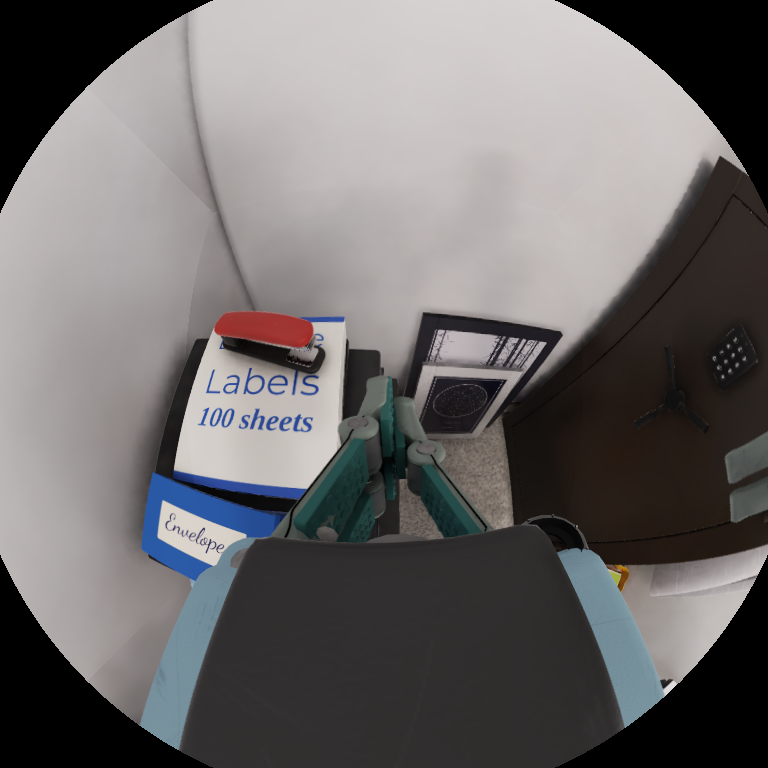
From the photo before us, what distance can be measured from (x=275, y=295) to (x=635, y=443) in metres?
1.081

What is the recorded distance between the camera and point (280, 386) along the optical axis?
10.80 inches

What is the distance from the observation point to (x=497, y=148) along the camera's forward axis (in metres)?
0.276

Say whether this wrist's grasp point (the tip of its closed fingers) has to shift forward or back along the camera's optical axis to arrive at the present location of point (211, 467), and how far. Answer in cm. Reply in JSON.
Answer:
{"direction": "forward", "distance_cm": 9.0}

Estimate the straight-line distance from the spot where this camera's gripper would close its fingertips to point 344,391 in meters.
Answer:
0.215

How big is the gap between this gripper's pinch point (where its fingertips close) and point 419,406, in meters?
0.868

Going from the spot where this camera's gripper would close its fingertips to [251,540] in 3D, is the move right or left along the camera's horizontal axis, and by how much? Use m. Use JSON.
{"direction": "left", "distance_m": 0.033}

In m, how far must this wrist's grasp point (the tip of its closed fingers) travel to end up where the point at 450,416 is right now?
0.974

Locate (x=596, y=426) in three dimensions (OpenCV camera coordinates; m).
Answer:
(0.686, 0.137, 0.608)

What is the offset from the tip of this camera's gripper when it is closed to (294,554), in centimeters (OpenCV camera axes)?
(-1.3, -0.6, -11.2)

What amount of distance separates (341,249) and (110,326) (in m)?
0.467

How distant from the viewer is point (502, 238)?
45.2 cm

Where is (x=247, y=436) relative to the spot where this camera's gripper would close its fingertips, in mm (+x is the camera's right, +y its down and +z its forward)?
(-152, 35, 112)

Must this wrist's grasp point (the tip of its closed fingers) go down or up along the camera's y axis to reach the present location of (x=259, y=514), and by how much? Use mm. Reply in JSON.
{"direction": "down", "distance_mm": 100}

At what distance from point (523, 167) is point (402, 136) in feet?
0.756

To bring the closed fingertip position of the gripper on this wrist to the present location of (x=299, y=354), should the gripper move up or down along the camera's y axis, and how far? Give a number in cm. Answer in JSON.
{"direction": "up", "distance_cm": 5.6}

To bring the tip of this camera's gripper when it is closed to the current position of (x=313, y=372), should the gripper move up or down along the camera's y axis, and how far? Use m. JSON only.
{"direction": "up", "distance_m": 0.035}

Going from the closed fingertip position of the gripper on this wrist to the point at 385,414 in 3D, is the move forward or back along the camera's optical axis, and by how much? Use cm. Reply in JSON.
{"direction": "back", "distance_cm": 3.4}

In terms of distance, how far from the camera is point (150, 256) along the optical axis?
0.228m

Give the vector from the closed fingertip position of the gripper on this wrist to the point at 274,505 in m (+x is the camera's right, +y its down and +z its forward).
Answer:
(-0.131, 0.119, 0.120)
